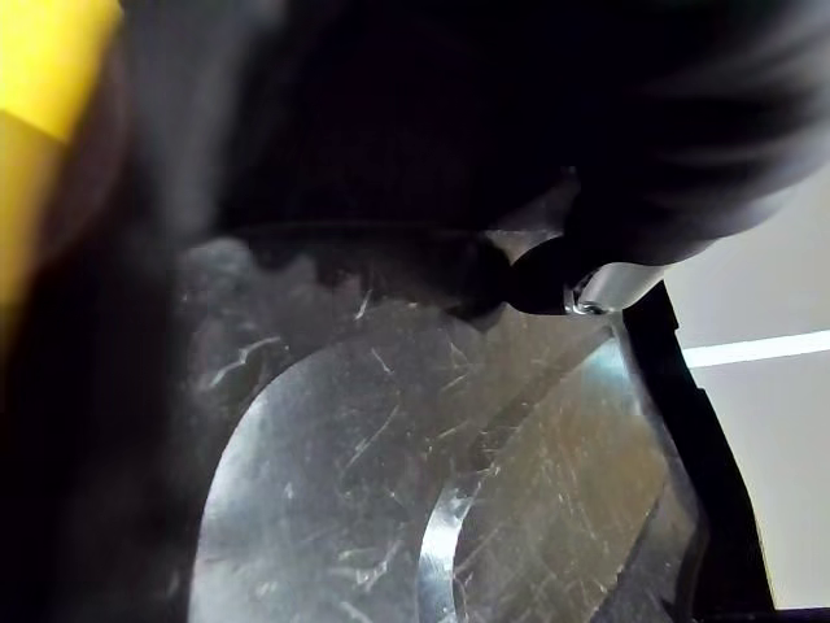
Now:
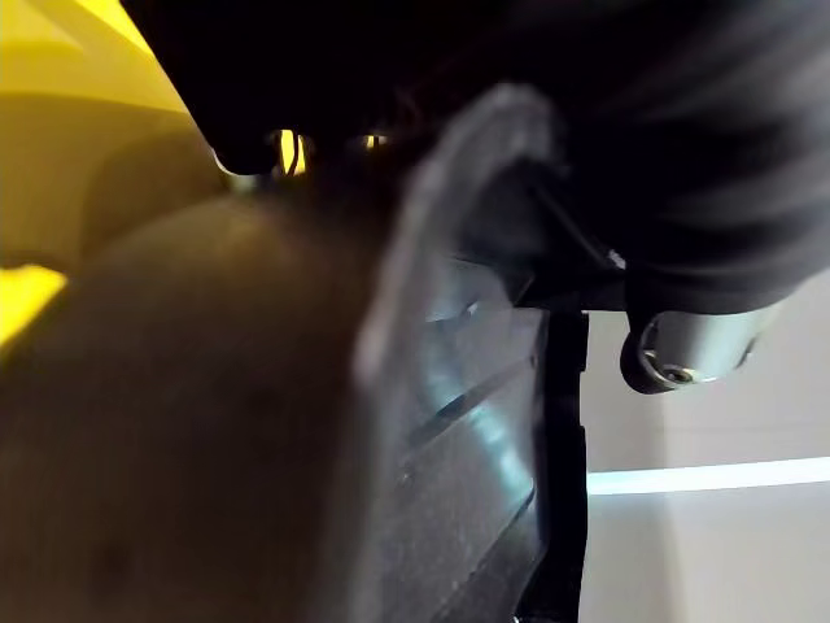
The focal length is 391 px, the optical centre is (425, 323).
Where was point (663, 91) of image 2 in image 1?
on the gripper
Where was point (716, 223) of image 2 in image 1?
on the gripper
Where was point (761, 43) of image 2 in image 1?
on the gripper
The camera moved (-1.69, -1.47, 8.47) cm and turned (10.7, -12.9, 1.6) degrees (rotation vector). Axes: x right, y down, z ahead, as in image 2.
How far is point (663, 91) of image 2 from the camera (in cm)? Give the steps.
Match in image 1: it moves with the camera, so can't triangulate
Depth ≈ 4.7 cm
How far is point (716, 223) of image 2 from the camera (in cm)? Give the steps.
Match in image 1: it moves with the camera, so can't triangulate
Depth ≈ 6.3 cm
